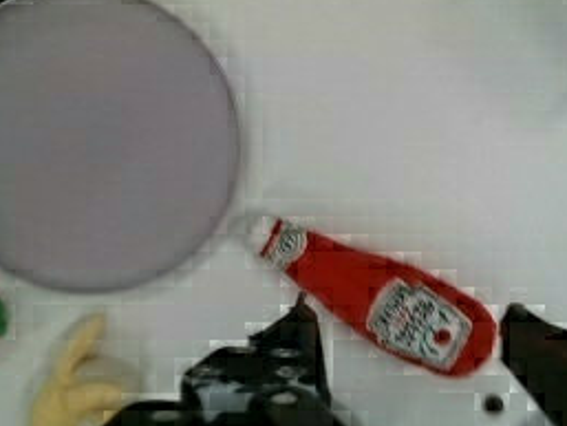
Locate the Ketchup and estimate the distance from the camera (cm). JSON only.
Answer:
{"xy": [376, 301], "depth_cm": 52.4}

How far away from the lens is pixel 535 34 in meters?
0.560

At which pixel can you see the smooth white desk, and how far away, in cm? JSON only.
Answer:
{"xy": [466, 118], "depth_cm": 55.9}

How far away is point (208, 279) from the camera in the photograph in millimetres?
559

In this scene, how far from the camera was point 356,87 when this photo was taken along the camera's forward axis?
0.559 m

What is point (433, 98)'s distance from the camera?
560 millimetres

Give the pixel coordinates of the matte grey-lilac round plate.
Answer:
(84, 135)

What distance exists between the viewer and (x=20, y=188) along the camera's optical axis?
0.541 m

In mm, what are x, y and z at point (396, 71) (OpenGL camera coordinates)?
(93, 116, -559)

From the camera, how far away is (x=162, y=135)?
54.4 cm

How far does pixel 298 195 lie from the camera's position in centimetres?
55.8

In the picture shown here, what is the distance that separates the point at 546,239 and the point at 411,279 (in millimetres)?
122

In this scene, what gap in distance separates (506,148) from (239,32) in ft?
0.784

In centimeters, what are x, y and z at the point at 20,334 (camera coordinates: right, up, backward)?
(-21.3, -9.8, -55.4)

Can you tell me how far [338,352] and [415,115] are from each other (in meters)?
0.204

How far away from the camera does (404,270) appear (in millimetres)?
528

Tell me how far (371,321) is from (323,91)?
0.190 meters
